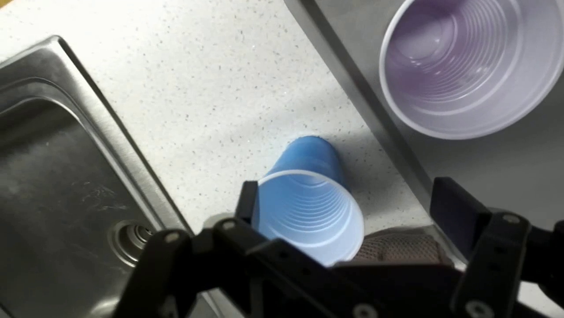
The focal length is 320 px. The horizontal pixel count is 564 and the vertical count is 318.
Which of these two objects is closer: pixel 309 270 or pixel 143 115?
pixel 309 270

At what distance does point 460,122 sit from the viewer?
0.199m

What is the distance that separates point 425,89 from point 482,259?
22.6 centimetres

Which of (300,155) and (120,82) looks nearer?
(300,155)

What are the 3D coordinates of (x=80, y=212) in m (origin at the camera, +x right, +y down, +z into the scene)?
(-0.259, 0.068, 0.411)

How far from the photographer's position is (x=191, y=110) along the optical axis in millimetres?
331

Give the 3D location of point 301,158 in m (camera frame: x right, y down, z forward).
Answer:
(0.013, -0.001, 0.249)

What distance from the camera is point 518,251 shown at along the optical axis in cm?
9.3

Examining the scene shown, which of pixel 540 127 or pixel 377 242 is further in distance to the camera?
pixel 377 242

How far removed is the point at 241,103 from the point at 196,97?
0.046 m

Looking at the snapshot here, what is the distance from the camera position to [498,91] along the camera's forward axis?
0.659 ft

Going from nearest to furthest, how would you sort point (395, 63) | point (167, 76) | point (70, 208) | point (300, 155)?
point (300, 155)
point (395, 63)
point (167, 76)
point (70, 208)

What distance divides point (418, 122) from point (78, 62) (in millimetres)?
323

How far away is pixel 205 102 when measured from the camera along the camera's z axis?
1.067 feet

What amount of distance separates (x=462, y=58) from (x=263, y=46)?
6.80 inches

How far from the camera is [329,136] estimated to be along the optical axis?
0.324m

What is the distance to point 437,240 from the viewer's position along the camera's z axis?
351 mm

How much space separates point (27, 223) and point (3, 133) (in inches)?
5.21

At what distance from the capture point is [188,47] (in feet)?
0.998

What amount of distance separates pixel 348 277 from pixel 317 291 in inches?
0.65

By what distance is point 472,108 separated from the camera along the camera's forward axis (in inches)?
8.08

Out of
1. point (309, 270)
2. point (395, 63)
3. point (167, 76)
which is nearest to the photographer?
point (309, 270)

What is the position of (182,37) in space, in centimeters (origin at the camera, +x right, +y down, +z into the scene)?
(-9.5, -11.3, 30.1)
